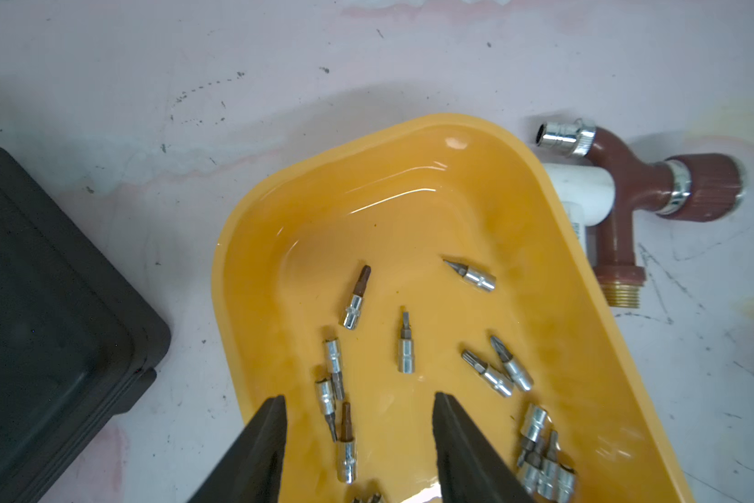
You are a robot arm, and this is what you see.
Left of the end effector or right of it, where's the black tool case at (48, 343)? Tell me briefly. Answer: Confirmed: left.
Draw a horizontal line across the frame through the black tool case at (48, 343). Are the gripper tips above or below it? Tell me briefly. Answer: In the frame, the gripper tips are below the black tool case at (48, 343).
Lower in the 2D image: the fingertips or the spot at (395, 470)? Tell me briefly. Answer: In the 2D image, the spot at (395, 470) appears lower than the fingertips.
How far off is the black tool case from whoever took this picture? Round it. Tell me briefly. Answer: Close to 5 inches.
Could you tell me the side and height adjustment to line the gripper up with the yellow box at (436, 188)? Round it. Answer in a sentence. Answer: 2 inches to the right and 1 inch up should do it.
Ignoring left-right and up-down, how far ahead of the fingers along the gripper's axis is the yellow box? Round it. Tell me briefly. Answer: 5 inches more.
